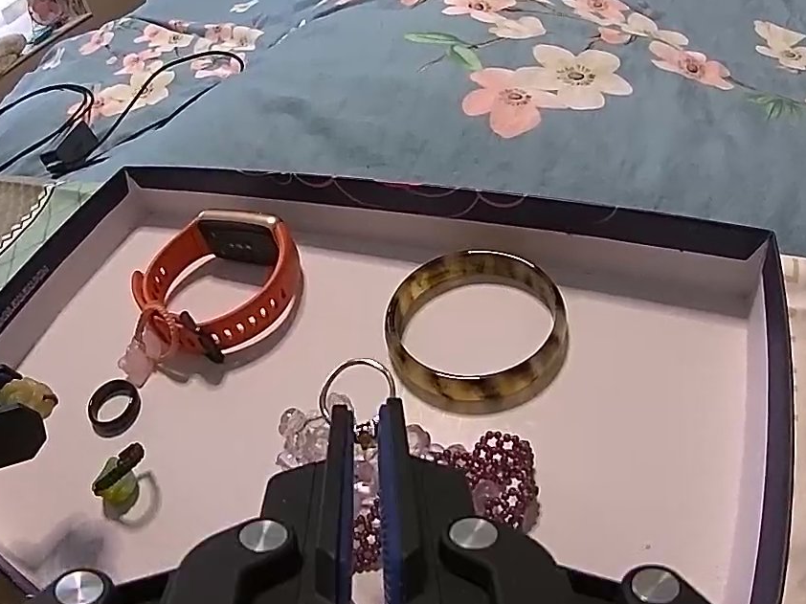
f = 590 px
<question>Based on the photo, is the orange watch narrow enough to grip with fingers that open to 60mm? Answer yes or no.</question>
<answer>no</answer>
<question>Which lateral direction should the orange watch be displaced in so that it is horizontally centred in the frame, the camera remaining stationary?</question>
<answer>right</answer>
